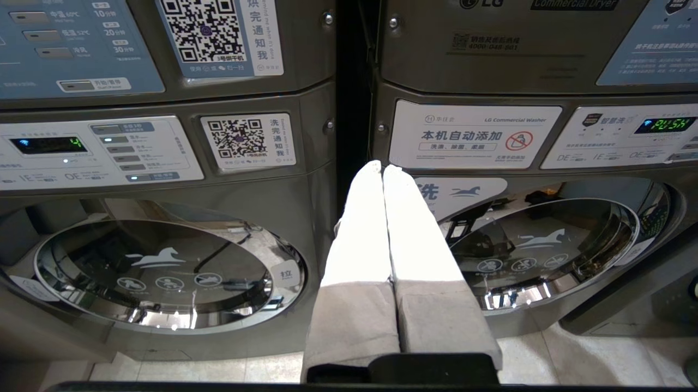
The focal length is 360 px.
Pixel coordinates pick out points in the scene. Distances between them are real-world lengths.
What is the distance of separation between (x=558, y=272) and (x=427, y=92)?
64.8 centimetres

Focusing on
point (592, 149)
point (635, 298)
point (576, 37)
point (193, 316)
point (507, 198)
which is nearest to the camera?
point (576, 37)

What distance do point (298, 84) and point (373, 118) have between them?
119 mm

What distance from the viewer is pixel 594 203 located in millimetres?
610

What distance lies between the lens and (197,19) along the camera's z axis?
0.310 meters

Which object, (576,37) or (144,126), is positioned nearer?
(576,37)

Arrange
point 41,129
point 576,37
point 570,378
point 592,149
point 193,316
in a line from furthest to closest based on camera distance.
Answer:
point 570,378, point 193,316, point 592,149, point 41,129, point 576,37

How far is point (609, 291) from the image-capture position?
995 mm

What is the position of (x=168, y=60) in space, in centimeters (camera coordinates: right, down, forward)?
(-16.9, -13.0, 33.5)

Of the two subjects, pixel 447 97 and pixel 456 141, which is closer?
pixel 447 97

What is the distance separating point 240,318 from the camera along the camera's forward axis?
848 millimetres

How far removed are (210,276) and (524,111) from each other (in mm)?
618

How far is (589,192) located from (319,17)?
501 mm

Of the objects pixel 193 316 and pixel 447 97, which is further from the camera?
pixel 193 316

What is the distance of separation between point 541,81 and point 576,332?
1148mm

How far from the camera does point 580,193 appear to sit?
56.8cm

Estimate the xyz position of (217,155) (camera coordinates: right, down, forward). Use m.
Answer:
(-0.162, -0.053, 0.444)

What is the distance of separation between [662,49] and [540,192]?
25.1 centimetres

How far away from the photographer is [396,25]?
1.137 ft

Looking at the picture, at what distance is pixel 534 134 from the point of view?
0.440 meters

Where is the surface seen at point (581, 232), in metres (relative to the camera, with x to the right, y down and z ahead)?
(0.449, 0.066, 0.691)

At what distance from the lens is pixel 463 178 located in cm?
50.6

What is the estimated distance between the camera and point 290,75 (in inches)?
14.48
